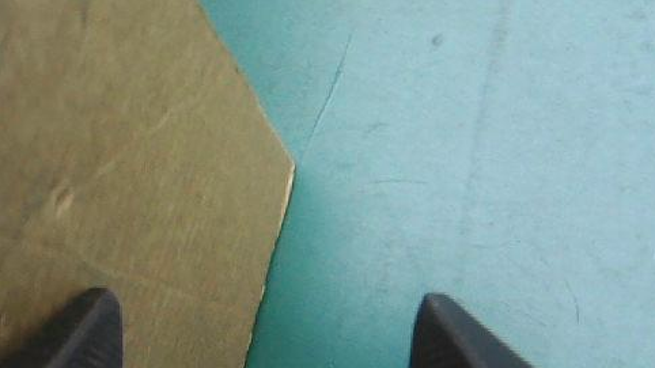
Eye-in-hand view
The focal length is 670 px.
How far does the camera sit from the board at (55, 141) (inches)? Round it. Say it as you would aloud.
four inches

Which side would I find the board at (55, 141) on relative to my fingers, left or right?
left

